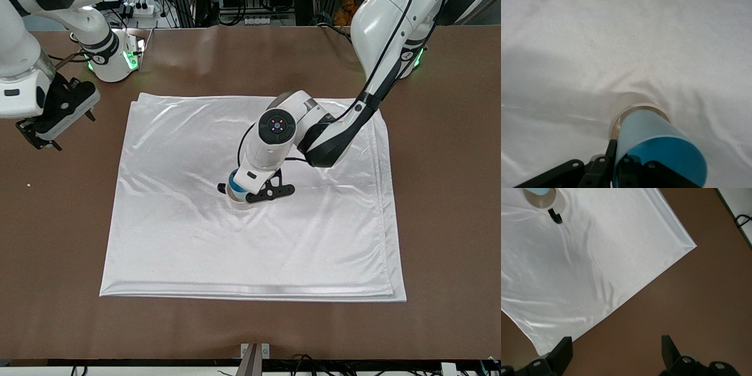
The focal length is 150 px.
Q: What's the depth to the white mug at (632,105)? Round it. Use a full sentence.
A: In this image, the depth of the white mug at (632,105) is roughly 25 cm.
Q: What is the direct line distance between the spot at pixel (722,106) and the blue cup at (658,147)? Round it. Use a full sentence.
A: As the crow flies, the spot at pixel (722,106) to the blue cup at (658,147) is 19 cm.
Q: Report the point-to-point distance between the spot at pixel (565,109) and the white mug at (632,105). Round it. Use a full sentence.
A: The distance from the spot at pixel (565,109) to the white mug at (632,105) is 12 cm.
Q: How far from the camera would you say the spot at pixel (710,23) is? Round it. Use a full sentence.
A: From where the picture was taken, the spot at pixel (710,23) is about 27 cm away.
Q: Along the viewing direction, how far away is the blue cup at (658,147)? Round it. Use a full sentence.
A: The blue cup at (658,147) lies at roughly 20 cm from the camera.
